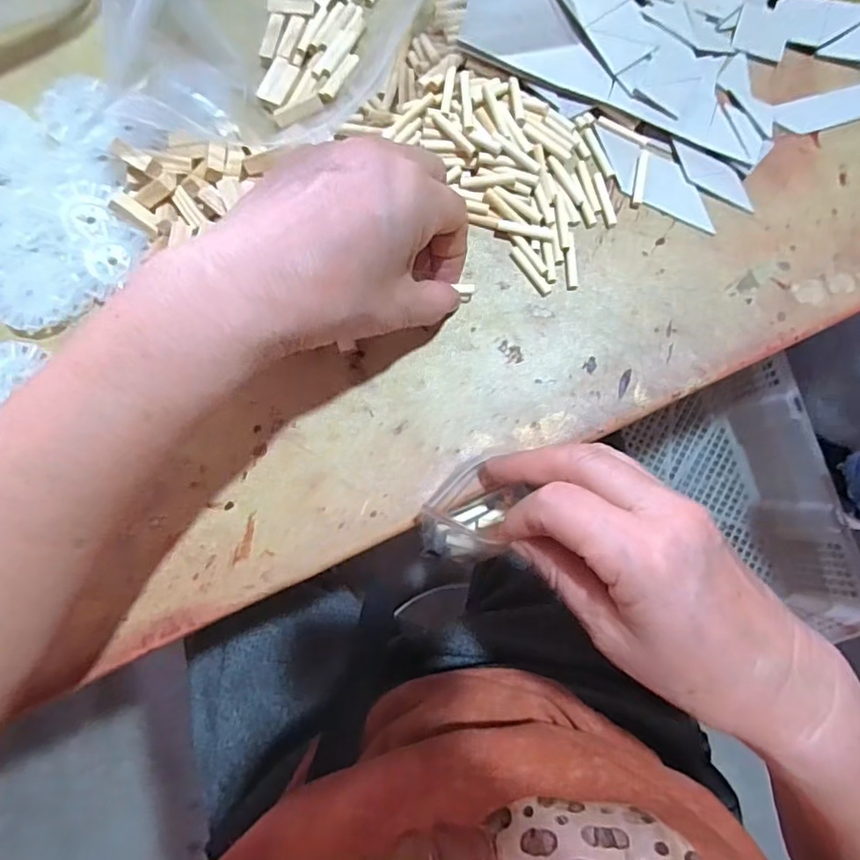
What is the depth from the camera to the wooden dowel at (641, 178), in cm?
31.2
